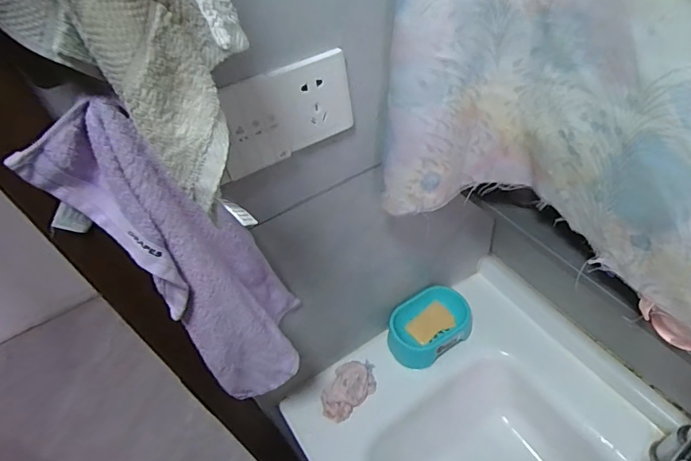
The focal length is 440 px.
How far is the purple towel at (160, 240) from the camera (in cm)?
48.6
